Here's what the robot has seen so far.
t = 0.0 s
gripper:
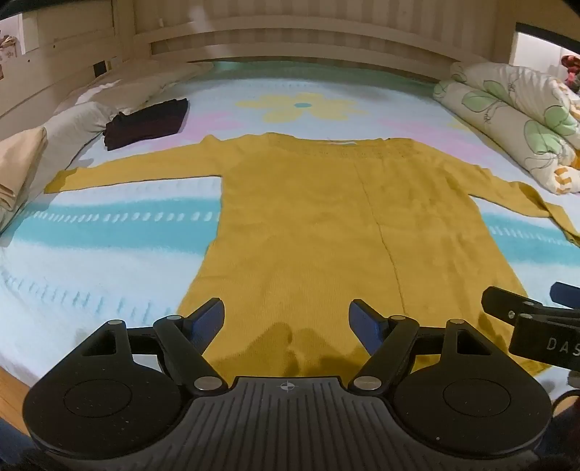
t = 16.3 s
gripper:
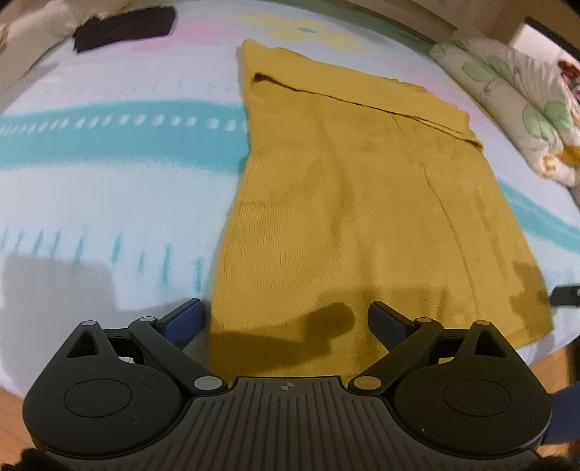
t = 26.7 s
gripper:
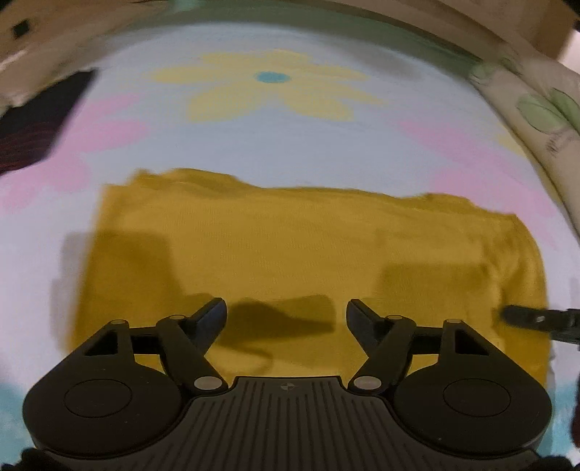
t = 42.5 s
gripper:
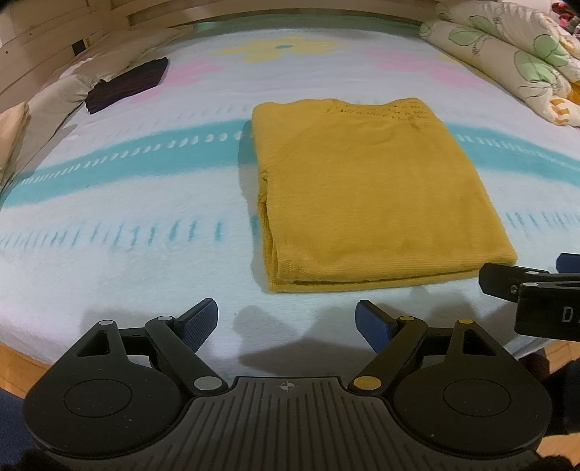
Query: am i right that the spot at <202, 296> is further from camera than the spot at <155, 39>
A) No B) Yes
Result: A
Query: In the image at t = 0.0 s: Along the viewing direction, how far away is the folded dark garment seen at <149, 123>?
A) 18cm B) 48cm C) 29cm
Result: B
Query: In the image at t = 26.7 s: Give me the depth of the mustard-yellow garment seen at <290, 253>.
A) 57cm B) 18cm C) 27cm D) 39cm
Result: B
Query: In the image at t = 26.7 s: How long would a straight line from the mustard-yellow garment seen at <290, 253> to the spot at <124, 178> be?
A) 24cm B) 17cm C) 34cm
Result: B
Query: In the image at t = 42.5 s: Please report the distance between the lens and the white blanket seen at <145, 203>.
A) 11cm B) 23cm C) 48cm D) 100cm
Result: B
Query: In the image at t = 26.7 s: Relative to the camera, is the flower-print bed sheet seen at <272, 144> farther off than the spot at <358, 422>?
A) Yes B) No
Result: A
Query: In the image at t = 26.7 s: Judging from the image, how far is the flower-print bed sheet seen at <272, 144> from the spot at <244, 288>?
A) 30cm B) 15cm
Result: B
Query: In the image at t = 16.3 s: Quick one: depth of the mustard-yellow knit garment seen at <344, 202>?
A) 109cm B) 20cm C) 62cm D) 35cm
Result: B
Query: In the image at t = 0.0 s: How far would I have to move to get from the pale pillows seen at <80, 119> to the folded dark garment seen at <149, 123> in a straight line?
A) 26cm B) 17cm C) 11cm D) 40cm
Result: B
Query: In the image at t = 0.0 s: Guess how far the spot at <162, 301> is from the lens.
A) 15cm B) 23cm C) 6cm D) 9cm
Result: B
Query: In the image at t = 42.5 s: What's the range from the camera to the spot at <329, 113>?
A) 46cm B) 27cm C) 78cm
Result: B
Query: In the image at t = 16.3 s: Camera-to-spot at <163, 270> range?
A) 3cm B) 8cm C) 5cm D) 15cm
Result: D
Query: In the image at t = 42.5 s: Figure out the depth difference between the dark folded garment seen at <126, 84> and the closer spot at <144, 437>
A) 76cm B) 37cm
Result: B
